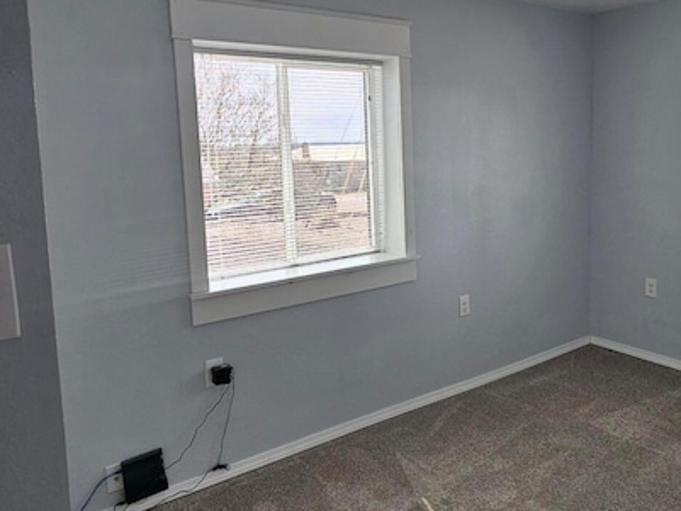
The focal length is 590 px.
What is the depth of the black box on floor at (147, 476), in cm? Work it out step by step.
Edge pixels: (121, 483), (166, 469)
Physical span ≈ 19.8 cm
Span in the image = √((166 - 121)² + (483 - 469)²) = 47 px
Distance from the camera = focal length · physical span / span in the image = 590 · 19.8 / 47 = 248.6 cm
